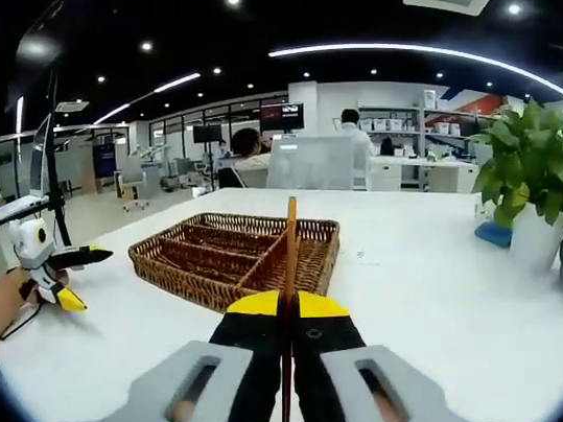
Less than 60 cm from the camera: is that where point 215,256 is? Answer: yes
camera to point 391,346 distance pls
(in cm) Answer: 15.8 cm
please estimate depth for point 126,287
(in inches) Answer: 8.9 in
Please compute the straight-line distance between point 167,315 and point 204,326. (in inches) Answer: 1.7 in
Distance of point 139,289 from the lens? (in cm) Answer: 22.8 cm
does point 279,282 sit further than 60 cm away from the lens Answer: no
